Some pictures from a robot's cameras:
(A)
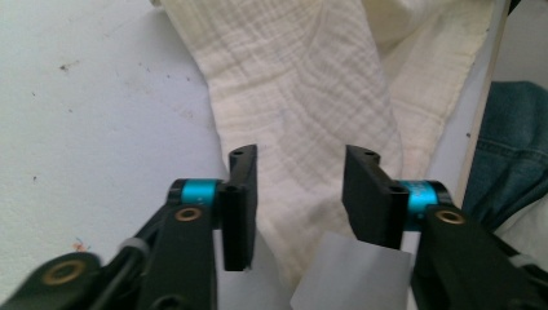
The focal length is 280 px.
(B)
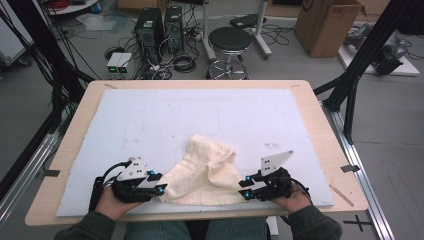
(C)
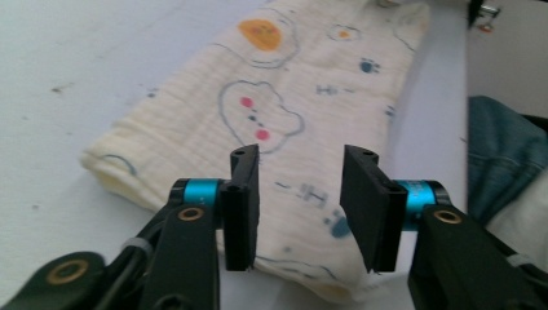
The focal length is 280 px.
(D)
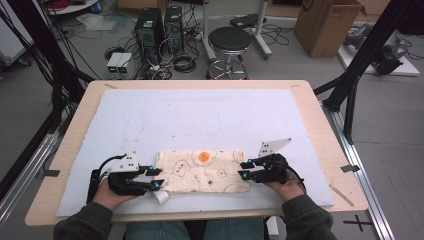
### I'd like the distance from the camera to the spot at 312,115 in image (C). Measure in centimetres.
Estimated at 19.6 cm.

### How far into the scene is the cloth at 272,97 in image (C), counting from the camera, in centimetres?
Estimated at 20.4 cm.

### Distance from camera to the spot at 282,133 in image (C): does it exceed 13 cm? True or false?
True.

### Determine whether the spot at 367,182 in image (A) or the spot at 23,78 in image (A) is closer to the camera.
the spot at 367,182 in image (A)

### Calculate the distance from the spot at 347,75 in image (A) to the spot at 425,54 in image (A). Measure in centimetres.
10.2 cm or so.

